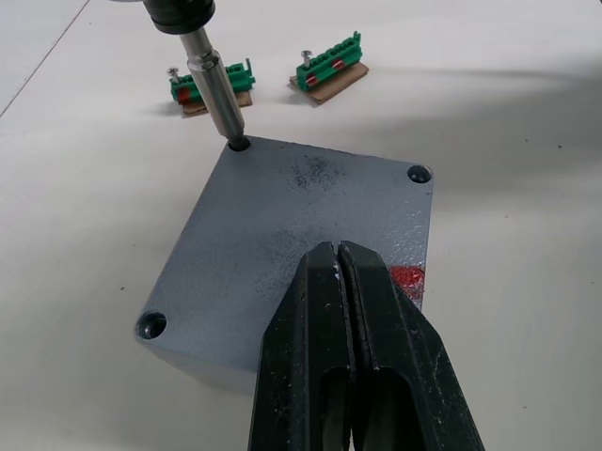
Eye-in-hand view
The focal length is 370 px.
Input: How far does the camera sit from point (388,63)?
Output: 243 millimetres, roughly.
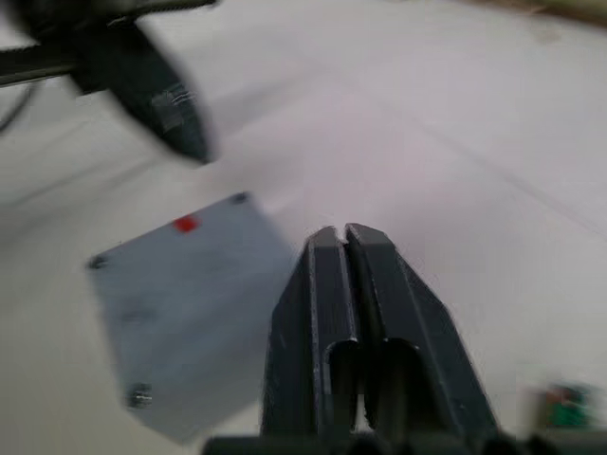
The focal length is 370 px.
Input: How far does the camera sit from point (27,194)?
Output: 240 millimetres, roughly.
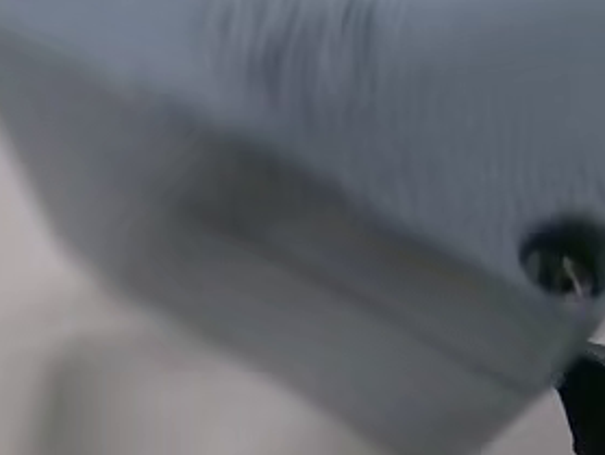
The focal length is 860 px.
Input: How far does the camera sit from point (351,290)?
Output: 79 millimetres, roughly.
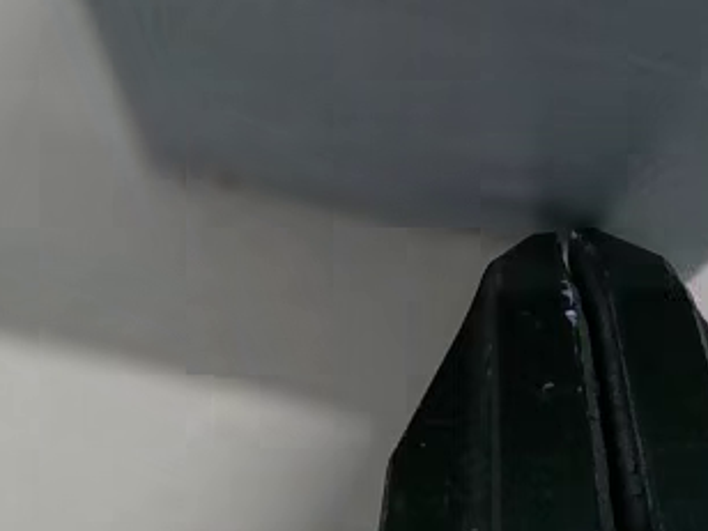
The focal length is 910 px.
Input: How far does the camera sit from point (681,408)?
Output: 64 millimetres, roughly.
